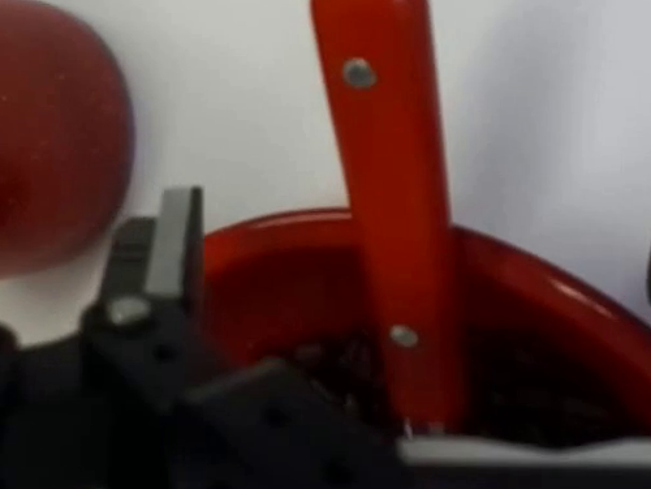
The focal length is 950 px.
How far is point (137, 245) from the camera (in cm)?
14.0
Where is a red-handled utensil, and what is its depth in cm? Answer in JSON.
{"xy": [371, 20], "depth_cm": 13.6}
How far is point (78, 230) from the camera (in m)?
0.26
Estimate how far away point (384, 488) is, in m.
0.08
